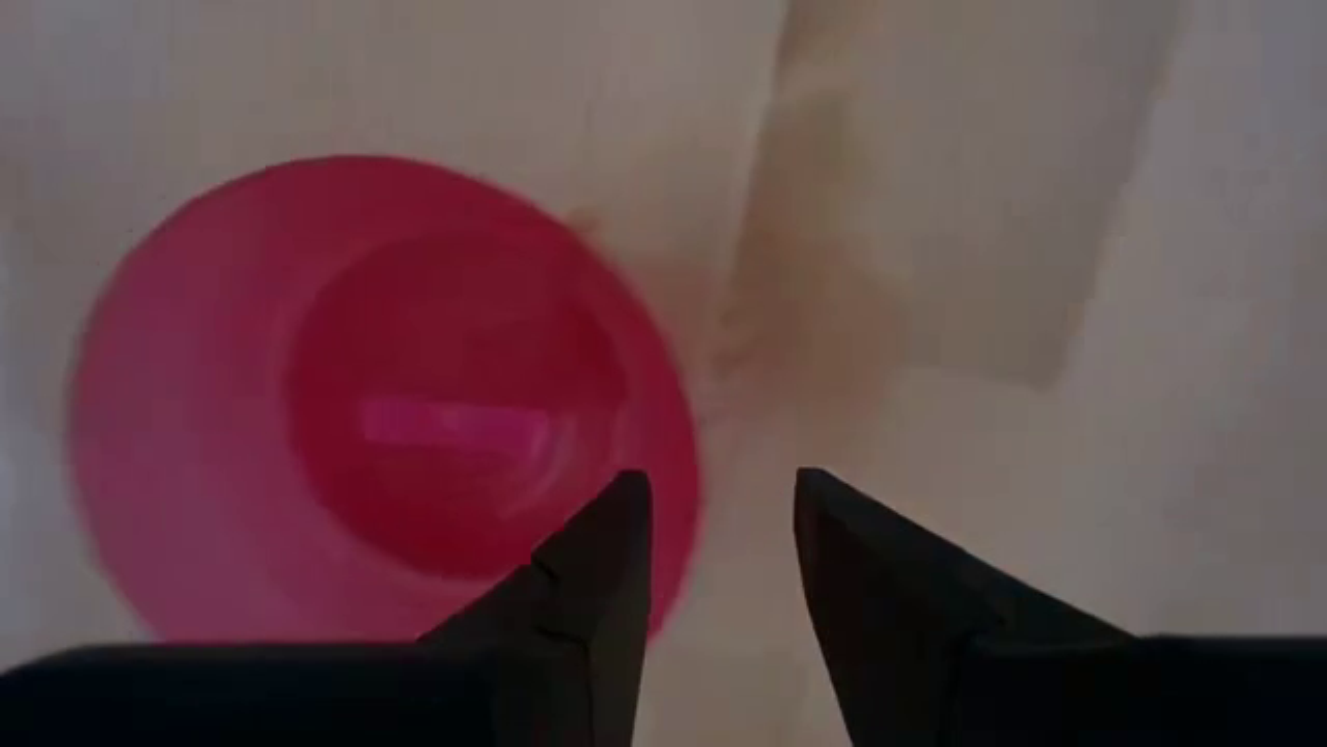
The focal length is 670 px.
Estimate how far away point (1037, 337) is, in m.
0.173
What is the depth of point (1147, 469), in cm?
18.3
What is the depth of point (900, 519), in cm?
8.5
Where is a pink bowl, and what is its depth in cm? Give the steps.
Location: (376, 376)
Edges: (72, 410), (679, 386)
Span in the image = √((679 − 72)² + (410 − 386)²) = 607 px
Real span ≈ 16.0 cm
Distance from the camera = focal length × real span ÷ span in the image = 670 × 16.0 ÷ 607 = 17.7 cm
